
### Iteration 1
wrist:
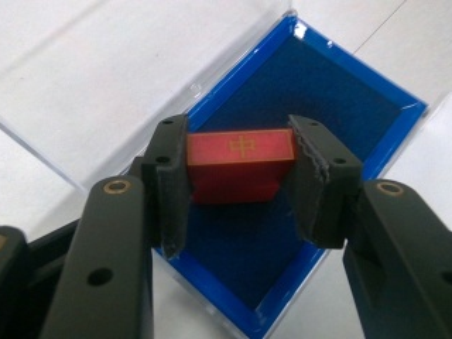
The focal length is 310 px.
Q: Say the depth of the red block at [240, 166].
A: ~99 mm.

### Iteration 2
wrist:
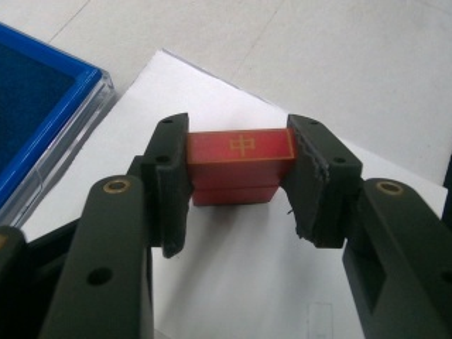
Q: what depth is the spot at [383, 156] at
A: ~144 mm.
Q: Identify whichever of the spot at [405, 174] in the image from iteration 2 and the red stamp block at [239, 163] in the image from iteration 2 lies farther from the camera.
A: The spot at [405, 174] in the image from iteration 2.
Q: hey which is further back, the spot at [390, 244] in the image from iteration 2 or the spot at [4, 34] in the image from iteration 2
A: The spot at [4, 34] in the image from iteration 2.
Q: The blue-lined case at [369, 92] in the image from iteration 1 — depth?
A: ~151 mm.
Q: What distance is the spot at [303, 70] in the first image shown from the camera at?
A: ~152 mm.
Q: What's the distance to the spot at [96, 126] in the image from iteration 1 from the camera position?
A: ~151 mm.
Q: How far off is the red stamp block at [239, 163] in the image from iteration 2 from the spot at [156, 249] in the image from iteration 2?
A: ~52 mm.
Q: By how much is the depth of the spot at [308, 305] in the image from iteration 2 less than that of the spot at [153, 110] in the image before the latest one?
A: 38 mm.
